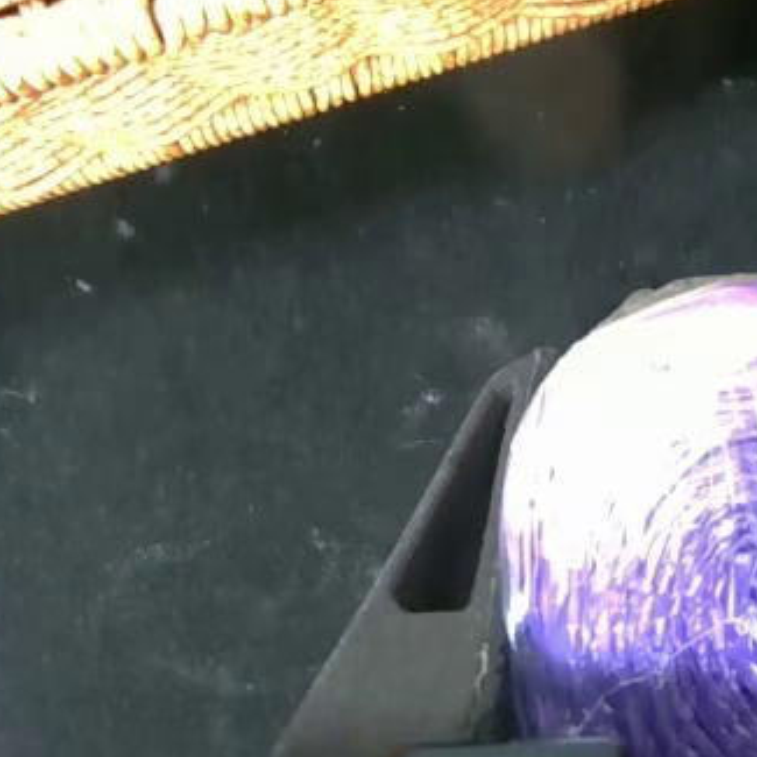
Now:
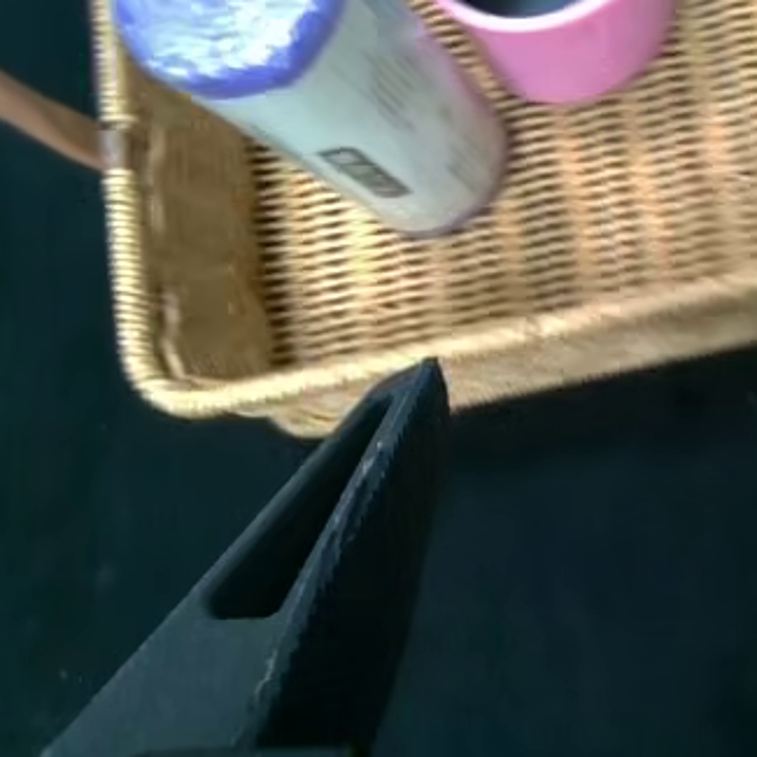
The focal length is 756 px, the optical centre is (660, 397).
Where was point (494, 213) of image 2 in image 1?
out of view
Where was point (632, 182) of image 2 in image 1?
out of view
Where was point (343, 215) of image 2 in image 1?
out of view
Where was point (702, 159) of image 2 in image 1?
out of view
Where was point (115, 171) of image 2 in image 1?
out of view
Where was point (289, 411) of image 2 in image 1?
out of view
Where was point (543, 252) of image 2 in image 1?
out of view
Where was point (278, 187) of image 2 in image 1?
out of view
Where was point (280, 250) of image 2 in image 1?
out of view
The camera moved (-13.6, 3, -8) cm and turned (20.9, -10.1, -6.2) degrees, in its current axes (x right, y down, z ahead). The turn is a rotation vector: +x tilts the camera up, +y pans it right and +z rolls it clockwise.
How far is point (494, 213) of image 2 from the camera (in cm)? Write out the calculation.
In image 1: out of view, so can't triangulate
Depth by eye: about 29.2 cm
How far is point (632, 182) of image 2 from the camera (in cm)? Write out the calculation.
In image 1: out of view, so can't triangulate
Depth by eye: about 28.5 cm
